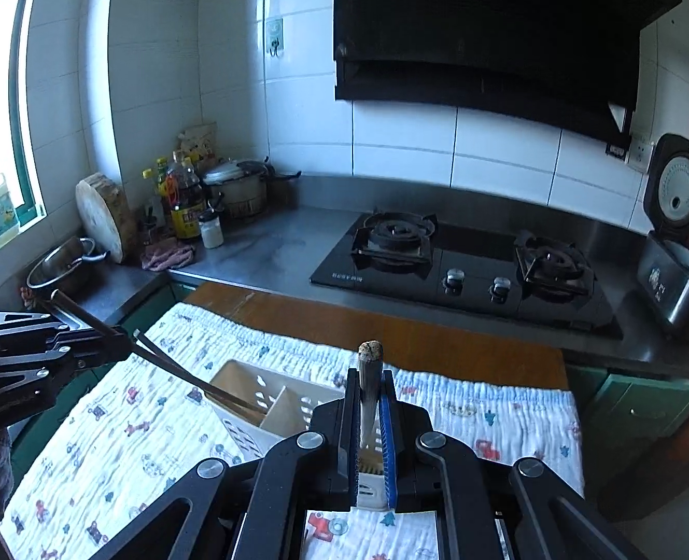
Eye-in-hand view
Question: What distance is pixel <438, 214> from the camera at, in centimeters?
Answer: Approximately 97.7 cm.

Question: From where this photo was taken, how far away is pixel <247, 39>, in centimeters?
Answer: I'd estimate 87.2 cm.

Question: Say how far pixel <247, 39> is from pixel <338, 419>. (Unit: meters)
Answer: 1.254 m

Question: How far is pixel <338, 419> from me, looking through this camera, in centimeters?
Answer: 8.8 cm.

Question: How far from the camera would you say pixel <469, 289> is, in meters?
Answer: It's roughly 0.675 m from the lens.

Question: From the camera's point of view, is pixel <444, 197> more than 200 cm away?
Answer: No

